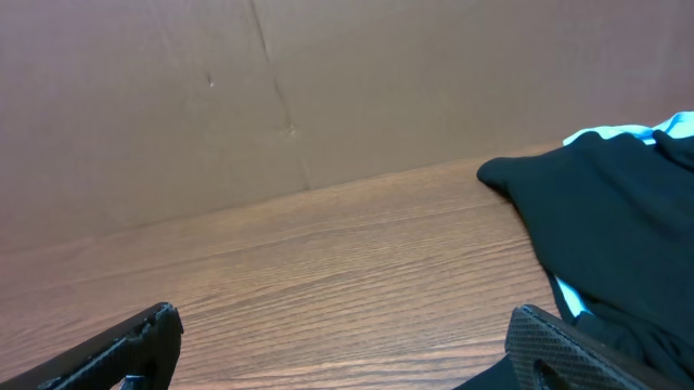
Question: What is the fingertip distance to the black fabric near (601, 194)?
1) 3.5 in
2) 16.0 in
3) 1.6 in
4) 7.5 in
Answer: 2

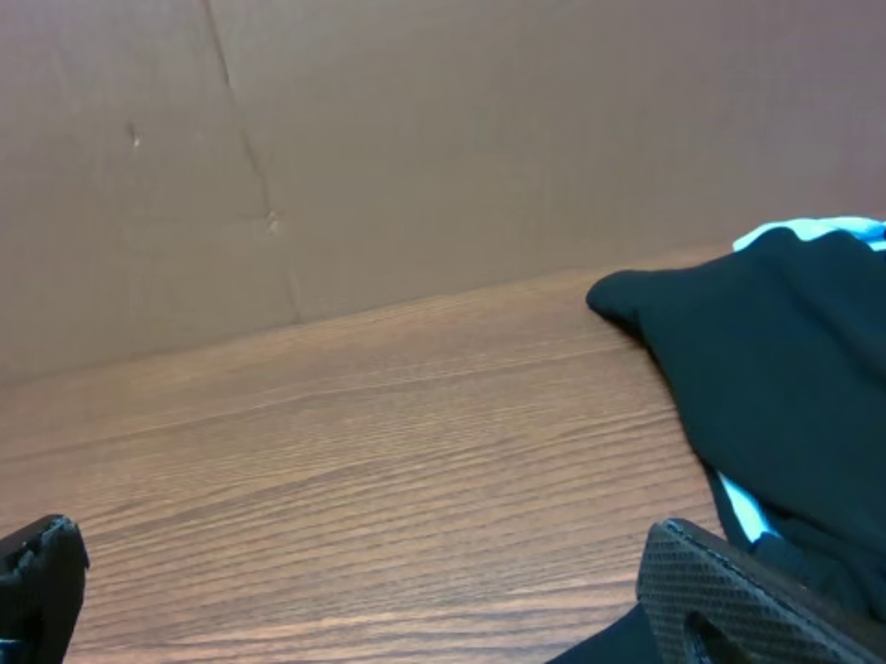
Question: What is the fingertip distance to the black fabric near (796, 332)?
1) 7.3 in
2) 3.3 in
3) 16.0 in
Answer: 3

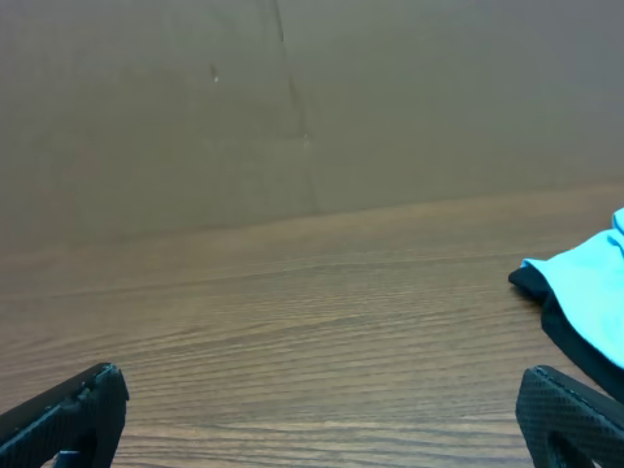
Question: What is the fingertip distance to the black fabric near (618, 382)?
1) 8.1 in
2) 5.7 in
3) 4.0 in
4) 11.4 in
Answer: 4

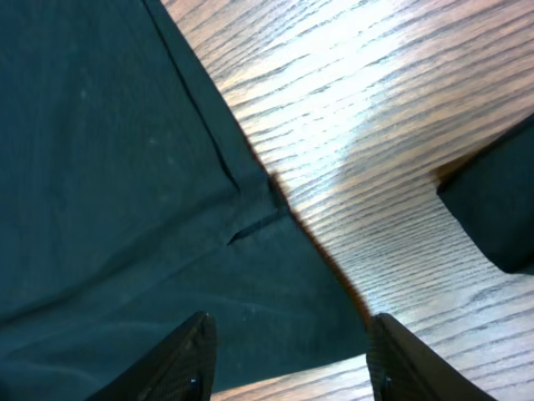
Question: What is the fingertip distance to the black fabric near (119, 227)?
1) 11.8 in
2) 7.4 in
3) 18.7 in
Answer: 2

